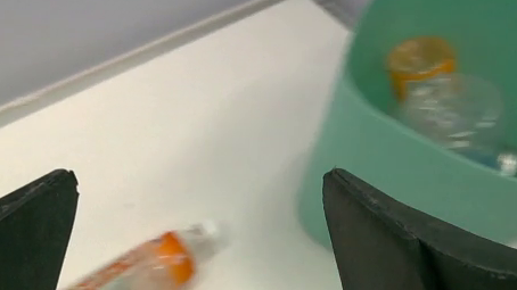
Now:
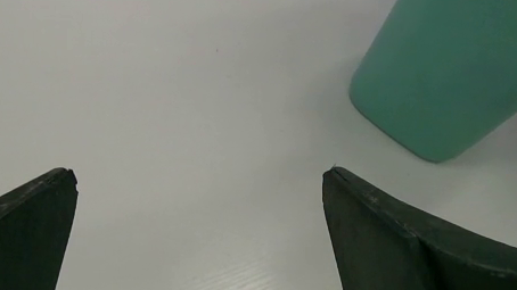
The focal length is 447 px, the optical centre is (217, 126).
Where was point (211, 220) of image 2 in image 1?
out of view
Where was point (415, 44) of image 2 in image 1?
hidden
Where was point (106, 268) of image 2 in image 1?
out of view
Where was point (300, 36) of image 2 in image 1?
[229, 147]
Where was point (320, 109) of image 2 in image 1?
[266, 249]
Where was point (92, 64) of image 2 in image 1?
out of view
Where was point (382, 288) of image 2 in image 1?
on the gripper
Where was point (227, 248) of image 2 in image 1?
out of view
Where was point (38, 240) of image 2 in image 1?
on the gripper
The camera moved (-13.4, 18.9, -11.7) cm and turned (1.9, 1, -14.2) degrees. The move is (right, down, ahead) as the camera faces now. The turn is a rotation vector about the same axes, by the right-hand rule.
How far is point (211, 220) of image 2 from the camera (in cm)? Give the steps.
In image 1: out of view, so can't triangulate
Depth: about 49.0 cm
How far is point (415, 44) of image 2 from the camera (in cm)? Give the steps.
In image 1: hidden, so can't triangulate
Depth: about 51.3 cm
